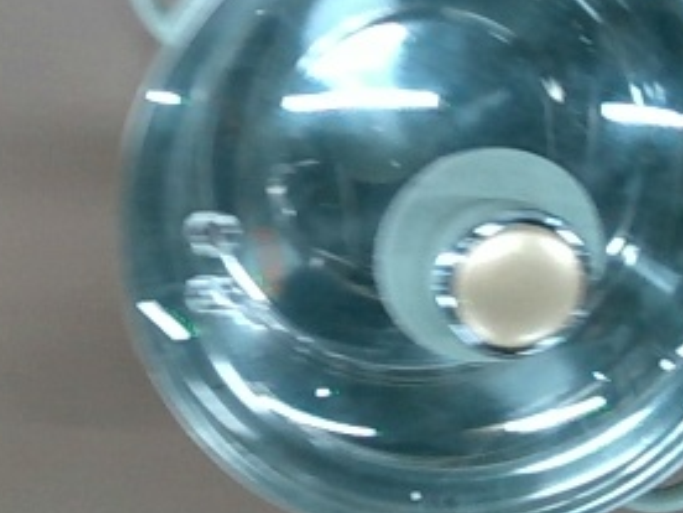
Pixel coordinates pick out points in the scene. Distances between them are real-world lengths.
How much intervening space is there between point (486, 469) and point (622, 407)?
0.185 ft

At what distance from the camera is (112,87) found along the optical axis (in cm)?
44.1

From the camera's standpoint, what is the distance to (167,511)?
1.682 feet

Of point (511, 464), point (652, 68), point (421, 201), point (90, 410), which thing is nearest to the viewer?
point (421, 201)

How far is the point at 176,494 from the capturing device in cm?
51.0

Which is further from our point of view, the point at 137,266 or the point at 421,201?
the point at 137,266

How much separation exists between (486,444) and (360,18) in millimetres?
176

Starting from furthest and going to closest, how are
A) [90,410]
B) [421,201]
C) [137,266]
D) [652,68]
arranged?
1. [90,410]
2. [652,68]
3. [137,266]
4. [421,201]

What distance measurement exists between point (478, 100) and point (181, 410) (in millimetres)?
175

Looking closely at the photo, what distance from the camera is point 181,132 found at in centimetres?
33.0

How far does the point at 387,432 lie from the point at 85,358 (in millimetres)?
171

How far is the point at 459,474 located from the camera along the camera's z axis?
39.0 centimetres

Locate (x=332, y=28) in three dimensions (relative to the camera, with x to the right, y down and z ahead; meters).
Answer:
(-0.004, -0.091, 0.381)

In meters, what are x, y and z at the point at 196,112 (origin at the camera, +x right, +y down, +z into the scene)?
(-0.051, -0.051, 0.332)

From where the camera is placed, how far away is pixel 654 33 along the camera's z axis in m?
0.36

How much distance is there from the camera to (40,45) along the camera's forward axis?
0.43 meters

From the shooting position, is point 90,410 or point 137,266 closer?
point 137,266

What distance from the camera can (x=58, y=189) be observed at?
452 millimetres

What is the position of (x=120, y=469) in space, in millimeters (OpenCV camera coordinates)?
(-117, 111, 502)

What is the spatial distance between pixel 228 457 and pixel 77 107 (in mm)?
187

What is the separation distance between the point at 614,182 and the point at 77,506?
0.32 meters

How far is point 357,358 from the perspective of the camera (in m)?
0.41
